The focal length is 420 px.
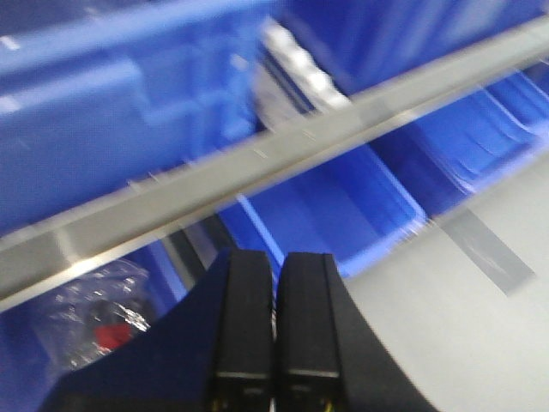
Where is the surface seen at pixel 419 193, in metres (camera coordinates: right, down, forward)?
(0.361, 0.015, 0.989)

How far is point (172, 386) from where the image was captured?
64 mm

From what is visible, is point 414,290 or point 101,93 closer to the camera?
point 101,93

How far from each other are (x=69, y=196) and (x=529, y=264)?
125.1 centimetres

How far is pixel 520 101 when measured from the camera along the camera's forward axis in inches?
40.39

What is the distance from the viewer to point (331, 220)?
0.985 meters

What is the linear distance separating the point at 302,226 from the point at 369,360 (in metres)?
0.908

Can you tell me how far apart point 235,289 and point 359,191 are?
909 millimetres

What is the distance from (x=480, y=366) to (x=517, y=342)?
126 mm

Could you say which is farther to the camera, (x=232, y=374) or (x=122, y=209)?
(x=122, y=209)

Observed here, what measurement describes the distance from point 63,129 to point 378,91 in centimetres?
32.7

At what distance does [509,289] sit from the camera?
113.8 cm

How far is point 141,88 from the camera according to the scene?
0.268 meters

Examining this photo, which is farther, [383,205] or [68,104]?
[383,205]

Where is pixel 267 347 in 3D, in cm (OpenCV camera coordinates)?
(0.1, 3.1, 8.3)

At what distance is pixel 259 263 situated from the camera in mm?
111

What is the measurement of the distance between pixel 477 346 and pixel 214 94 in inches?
40.78

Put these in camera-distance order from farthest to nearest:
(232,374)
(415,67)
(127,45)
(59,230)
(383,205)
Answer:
(383,205) > (415,67) > (59,230) > (127,45) > (232,374)

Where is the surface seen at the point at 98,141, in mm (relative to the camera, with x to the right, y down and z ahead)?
(-112, -31, 286)

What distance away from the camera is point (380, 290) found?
1098 millimetres

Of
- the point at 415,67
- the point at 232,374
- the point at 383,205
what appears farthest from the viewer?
the point at 383,205

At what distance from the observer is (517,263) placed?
3.870 feet

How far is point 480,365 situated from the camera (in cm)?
103.6
